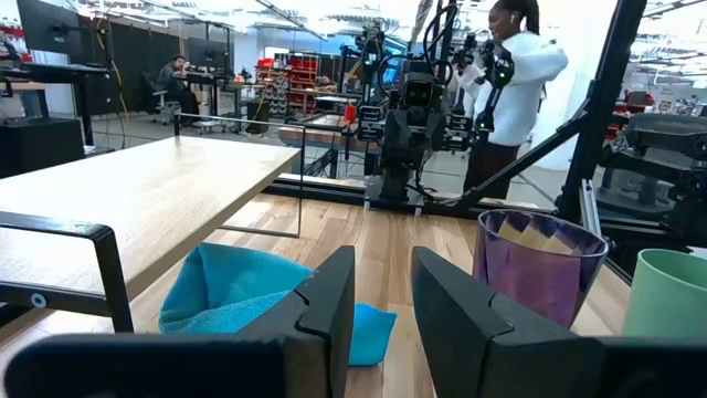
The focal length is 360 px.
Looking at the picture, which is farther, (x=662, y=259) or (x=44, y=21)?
(x=44, y=21)

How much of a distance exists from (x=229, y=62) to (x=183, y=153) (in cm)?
483.0

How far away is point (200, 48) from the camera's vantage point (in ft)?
15.246

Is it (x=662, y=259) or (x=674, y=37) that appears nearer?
(x=662, y=259)

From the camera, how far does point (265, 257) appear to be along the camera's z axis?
41.7 centimetres

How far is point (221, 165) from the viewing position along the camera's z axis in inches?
16.37

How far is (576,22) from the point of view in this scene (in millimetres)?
3428

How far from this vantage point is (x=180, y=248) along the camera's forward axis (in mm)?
228

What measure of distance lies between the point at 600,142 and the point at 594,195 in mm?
103

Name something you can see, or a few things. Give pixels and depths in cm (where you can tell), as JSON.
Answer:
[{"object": "light blue cloth", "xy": [244, 304], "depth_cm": 33.8}, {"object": "green cup", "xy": [668, 293], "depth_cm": 29.5}, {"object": "purple tumbler", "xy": [539, 265], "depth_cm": 23.9}, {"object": "person", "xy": [530, 90]}, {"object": "shelf", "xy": [132, 199], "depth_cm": 28.7}]

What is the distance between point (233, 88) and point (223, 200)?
15.975 ft

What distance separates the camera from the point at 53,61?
4.243 m

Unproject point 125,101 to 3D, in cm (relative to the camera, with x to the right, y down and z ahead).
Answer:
(-314.3, -137.5, 483.2)

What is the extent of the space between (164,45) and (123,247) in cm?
563.6

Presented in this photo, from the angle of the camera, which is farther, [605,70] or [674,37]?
[674,37]

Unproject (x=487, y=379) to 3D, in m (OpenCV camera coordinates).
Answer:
(0.022, 0.030, 0.060)

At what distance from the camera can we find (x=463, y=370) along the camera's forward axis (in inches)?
2.74

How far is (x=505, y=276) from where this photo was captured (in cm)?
25.5
